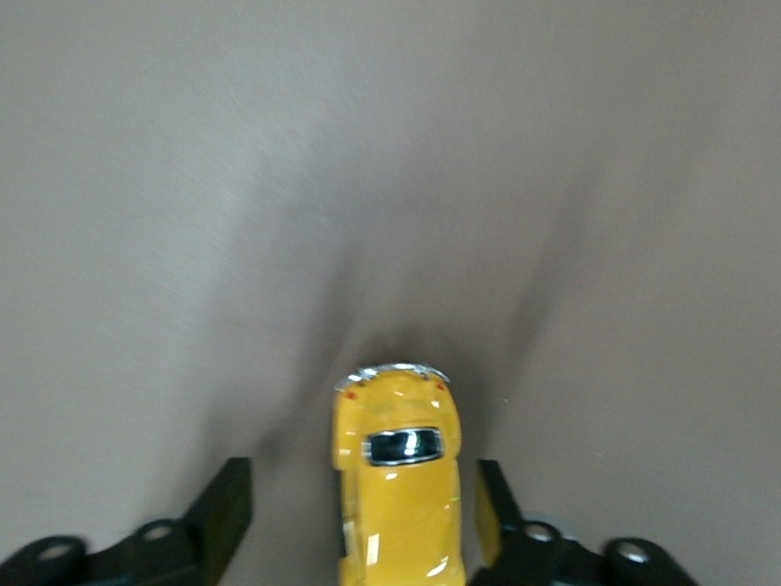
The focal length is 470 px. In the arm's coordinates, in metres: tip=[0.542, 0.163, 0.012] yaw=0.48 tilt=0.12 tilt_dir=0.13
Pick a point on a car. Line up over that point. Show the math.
Car: pixel (363, 479)
Spot straight below the gripper: (364, 477)
Error right in the image ≈ -0.001 m
Error up in the image ≈ 0.007 m
Image right, in the arm's axes = (cos(yaw), sin(yaw)) = (cos(0.48), sin(0.48)) = (0.887, 0.462)
Image up, in the arm's axes = (-sin(yaw), cos(yaw)) = (-0.462, 0.887)
Move = error right * image right + error up * image up = -0.001 * (0.887, 0.462) + 0.007 * (-0.462, 0.887) = (-0.004, 0.006) m
Goal = tip + move = (0.542, 0.163) + (-0.004, 0.006) = (0.538, 0.169) m
Length of the move = sqrt((-0.004)^2 + 0.006^2) = 0.007 m
Already lined up (within 0.02 m)? 0.007 < 0.02, so yes
